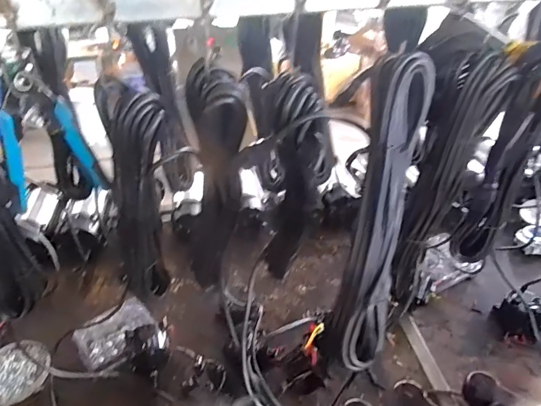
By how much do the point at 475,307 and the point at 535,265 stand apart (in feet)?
0.88

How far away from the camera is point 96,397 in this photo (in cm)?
84.9

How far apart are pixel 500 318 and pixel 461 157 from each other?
2.144 ft

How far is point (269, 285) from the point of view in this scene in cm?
108.2

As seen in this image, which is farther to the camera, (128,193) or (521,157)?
(521,157)

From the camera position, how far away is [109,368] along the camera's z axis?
0.90 metres

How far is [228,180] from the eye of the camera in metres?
0.53

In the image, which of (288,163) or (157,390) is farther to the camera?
(157,390)

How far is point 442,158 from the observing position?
0.54 m

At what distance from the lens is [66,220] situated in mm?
1155

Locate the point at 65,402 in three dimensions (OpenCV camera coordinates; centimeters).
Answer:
(-41.9, 40.8, 84.8)

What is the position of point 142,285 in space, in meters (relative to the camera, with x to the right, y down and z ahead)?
(-0.184, 0.120, 0.599)

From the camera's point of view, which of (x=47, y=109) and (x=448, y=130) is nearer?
(x=47, y=109)

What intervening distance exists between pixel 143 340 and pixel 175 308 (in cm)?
15.9

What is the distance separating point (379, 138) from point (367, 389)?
1.965 feet

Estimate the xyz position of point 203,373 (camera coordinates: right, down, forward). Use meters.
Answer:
(-0.141, 0.359, 0.874)

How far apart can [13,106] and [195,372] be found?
60.2 centimetres

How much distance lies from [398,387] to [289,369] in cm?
23.2

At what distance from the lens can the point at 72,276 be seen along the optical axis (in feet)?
3.65

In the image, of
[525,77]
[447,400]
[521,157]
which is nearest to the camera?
[525,77]

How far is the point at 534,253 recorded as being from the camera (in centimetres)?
116.4

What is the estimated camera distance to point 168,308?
1032 millimetres

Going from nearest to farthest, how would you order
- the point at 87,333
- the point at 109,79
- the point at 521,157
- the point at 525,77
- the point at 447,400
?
the point at 109,79 → the point at 525,77 → the point at 521,157 → the point at 447,400 → the point at 87,333
